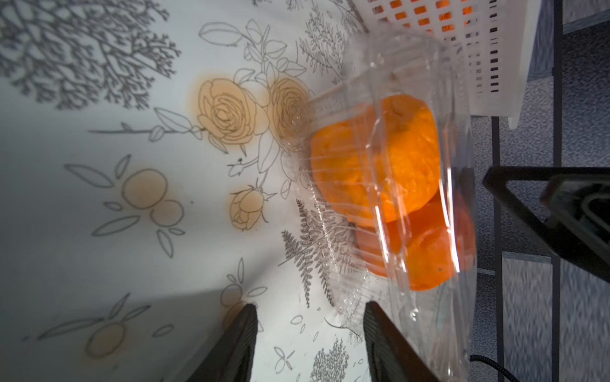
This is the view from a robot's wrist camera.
the orange @ [422, 171] ahead of fingertips along the gripper's axis: 4 cm
wrist-cam vertical offset from the gripper's centerline to the orange @ [422, 171]: 4 cm up
the orange @ [422, 171] left/right of gripper: right
